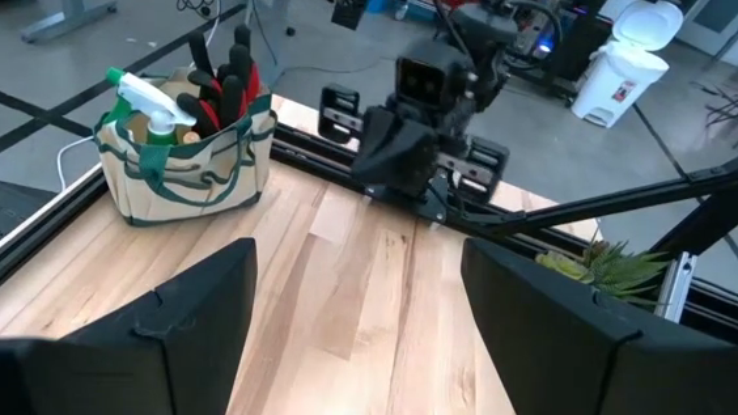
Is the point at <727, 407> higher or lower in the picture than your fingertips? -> Lower
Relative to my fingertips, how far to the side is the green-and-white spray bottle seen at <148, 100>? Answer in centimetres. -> Left: 18.7 cm
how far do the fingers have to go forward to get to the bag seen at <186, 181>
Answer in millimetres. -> Roughly 314 mm
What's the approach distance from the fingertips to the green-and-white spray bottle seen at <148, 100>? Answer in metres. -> Roughly 0.327 m
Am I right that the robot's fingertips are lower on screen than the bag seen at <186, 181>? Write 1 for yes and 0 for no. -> 1
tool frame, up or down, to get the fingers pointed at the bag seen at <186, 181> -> Down
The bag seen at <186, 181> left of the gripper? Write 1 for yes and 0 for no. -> 1
